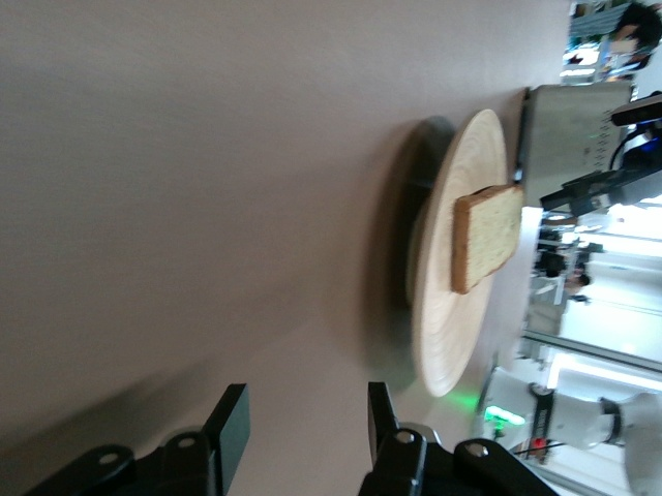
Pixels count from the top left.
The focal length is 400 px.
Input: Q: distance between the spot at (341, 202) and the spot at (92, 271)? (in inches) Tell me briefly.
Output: The distance separating the spot at (341, 202) and the spot at (92, 271) is roughly 6.4 inches.
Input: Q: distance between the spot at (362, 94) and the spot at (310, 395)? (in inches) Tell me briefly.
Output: The distance separating the spot at (362, 94) and the spot at (310, 395) is roughly 8.1 inches.
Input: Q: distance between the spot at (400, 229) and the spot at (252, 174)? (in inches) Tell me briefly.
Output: The distance separating the spot at (400, 229) and the spot at (252, 174) is roughly 7.5 inches.
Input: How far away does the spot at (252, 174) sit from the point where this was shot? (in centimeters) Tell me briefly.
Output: The distance from the camera to the spot at (252, 174) is 19.1 centimeters.
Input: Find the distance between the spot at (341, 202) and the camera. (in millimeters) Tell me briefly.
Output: The spot at (341, 202) is at a depth of 265 millimeters.
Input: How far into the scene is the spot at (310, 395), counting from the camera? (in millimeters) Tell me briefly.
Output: The spot at (310, 395) sits 271 millimeters from the camera.
